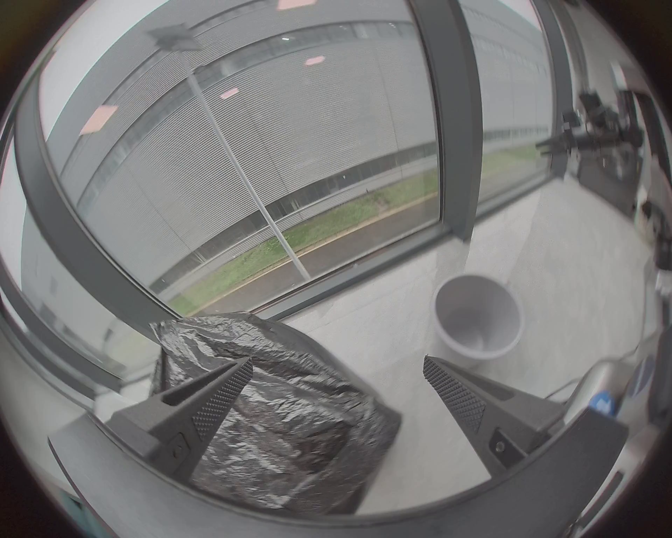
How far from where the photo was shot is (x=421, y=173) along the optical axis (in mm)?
659

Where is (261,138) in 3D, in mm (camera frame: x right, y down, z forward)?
(-215, -385, 436)

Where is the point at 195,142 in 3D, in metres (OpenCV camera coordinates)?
(-0.406, -0.370, 0.373)

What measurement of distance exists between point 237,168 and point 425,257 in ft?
2.691

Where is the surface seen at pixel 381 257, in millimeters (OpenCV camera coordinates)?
(209, -56, 812)

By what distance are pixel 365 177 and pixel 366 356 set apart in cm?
63.3

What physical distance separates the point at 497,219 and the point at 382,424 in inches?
45.79

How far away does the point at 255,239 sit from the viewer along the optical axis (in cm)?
63.0

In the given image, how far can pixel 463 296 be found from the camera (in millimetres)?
448

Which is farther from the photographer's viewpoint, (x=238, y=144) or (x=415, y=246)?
(x=415, y=246)

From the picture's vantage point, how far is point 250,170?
48.3 centimetres

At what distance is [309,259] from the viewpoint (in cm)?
76.4

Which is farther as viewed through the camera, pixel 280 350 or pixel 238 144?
pixel 238 144

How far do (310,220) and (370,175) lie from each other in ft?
0.907

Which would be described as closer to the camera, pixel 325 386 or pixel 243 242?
pixel 325 386

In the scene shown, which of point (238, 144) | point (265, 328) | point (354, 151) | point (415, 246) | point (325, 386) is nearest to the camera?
point (325, 386)

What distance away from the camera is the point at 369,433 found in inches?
3.77

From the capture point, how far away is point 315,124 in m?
0.455

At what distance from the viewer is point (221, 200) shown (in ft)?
1.663

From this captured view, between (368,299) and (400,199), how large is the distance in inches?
17.40

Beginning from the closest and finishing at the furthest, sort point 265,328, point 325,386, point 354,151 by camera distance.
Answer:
point 325,386 < point 265,328 < point 354,151

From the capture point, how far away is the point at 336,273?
2.733ft

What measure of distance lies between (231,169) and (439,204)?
877 mm
